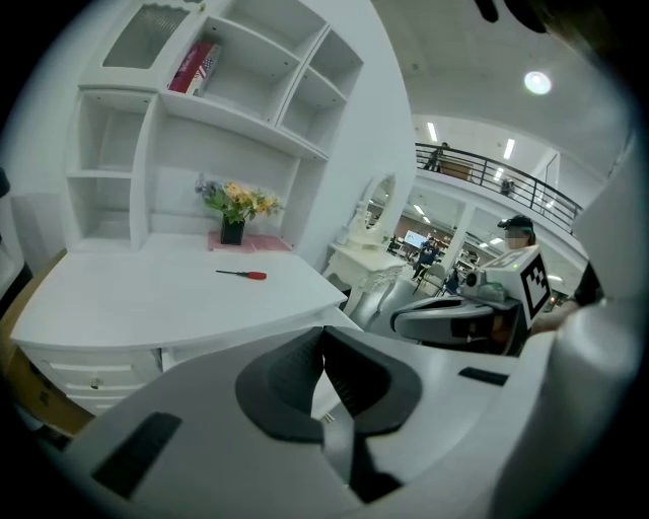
Prompt: Where along the depth axis is the screwdriver near (247, 275), counting from the camera?
Response: Looks like 49.1 cm.

Prompt: the depth at the point at (442, 332)?
Response: The camera is 11.2 cm from the point at (442, 332).

Prompt: How far into the scene is the point at (431, 315), counting from the camera?
Response: The depth is 11.8 cm.

Prompt: Of the point at (439, 200) and the point at (276, 294), which is a longer way from the camera?
Response: Farther: the point at (439, 200)

